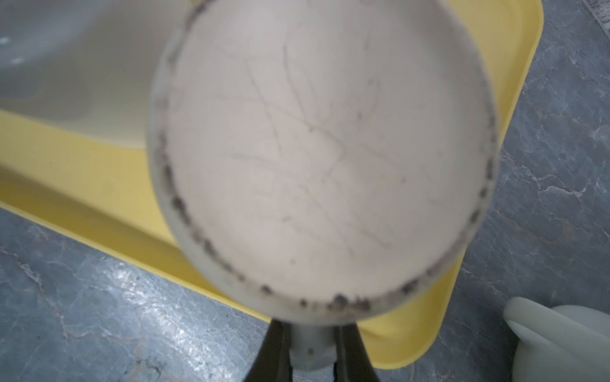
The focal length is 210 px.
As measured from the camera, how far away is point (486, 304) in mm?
155

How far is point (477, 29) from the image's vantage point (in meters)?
0.160

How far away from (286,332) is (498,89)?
0.203 m

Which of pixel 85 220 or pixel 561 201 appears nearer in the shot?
pixel 85 220

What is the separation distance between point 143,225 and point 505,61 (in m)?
0.265

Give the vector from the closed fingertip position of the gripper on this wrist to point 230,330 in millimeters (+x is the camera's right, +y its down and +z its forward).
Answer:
(-48, 32, 34)

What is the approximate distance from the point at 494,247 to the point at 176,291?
8.49 inches

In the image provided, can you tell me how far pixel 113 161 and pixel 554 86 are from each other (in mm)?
318

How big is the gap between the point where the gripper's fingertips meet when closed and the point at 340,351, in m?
0.035

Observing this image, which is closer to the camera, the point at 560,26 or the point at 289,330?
the point at 289,330

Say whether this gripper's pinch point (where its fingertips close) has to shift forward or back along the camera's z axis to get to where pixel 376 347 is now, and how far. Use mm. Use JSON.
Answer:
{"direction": "forward", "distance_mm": 39}

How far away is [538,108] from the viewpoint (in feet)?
0.559

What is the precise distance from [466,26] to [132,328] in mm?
286

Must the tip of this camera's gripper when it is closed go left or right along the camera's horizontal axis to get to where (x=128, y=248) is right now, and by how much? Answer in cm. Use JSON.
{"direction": "left", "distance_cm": 9.5}

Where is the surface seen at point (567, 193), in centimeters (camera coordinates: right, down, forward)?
(20.3, 0.7, 17.1)

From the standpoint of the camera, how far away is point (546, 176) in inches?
6.63

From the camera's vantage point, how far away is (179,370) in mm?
124

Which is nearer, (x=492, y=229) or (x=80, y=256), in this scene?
(x=80, y=256)

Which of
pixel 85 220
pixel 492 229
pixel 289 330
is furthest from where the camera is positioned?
pixel 492 229

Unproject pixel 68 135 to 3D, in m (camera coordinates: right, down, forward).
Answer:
(-0.132, -0.024, 0.117)

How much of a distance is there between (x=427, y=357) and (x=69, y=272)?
0.223 m

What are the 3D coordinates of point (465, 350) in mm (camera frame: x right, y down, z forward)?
(107, 110, 151)

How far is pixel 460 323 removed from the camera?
5.96 inches

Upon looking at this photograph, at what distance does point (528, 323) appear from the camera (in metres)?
0.123

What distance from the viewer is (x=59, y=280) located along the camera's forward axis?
117 millimetres

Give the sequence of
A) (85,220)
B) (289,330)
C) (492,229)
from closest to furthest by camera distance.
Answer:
(289,330) → (85,220) → (492,229)

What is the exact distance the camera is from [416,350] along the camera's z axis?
130 mm
